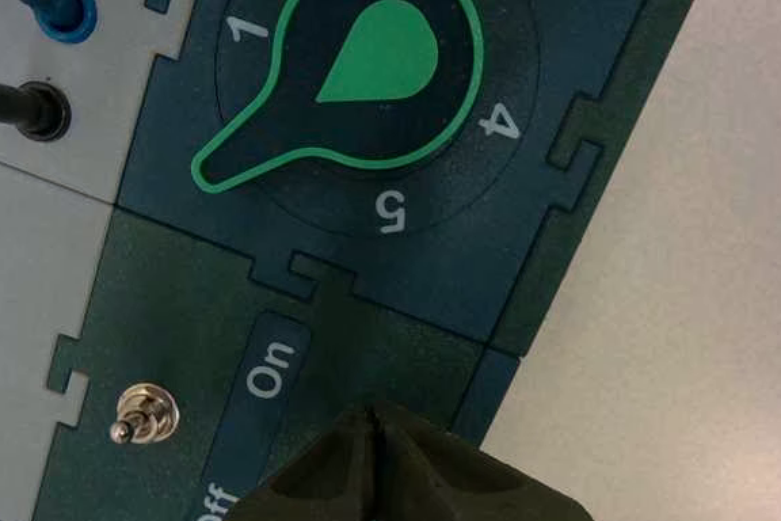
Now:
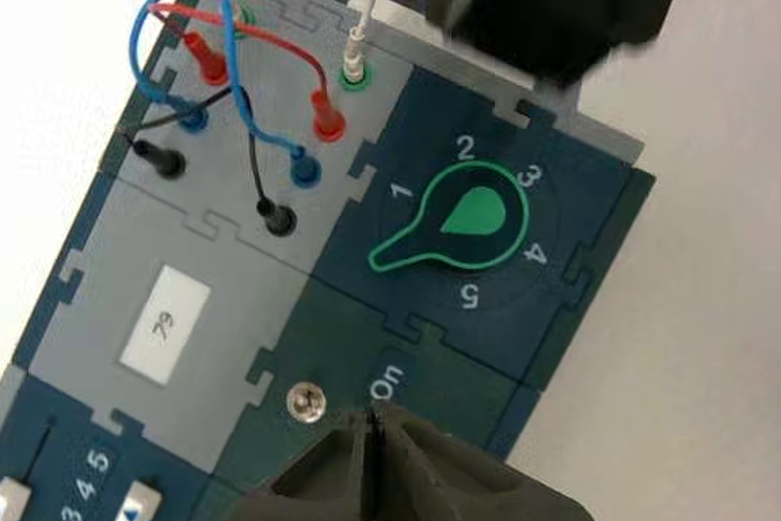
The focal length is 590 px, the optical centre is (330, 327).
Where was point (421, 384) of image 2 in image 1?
[327, 366]
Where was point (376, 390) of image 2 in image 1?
[255, 382]
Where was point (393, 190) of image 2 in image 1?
[233, 28]
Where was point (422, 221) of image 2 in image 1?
[277, 90]
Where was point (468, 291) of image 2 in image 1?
[387, 202]
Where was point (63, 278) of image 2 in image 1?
out of view
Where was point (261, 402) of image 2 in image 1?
[77, 419]
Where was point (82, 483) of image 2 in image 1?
out of view
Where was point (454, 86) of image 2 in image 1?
out of view
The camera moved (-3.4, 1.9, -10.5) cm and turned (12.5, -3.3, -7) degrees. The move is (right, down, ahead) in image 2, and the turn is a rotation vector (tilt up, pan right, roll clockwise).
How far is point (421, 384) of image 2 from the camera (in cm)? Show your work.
Same point in image 1: (327, 366)
Lens distortion: small
Without the rotation = (327, 366) rotated by (-12.5, 3.3, 7) degrees = (349, 501)
Parallax in y = 501 − 384 = 117 px
Pixels from centre = 501 − 327 = 174 px
Depth = (focal length × move down − pixels from centre × move ahead) ÷ parallax = (590 × 1.9 − 174 × (-10.5)) ÷ 117 = (1121 − (-1827)) ÷ 117 = 2948 ÷ 117 = 25.2 cm
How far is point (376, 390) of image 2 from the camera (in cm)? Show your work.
Same point in image 1: (255, 382)
Lens distortion: small
Without the rotation = (255, 382) rotated by (-12.5, 3.3, 7) degrees = (272, 508)
Parallax in y = 508 − 390 = 118 px
Pixels from centre = 508 − 327 = 181 px
Depth = (focal length × move down − pixels from centre × move ahead) ÷ parallax = (590 × 1.9 − 181 × (-10.5)) ÷ 118 = (1121 − (-1900.5)) ÷ 118 = 3021.5 ÷ 118 = 25.6 cm
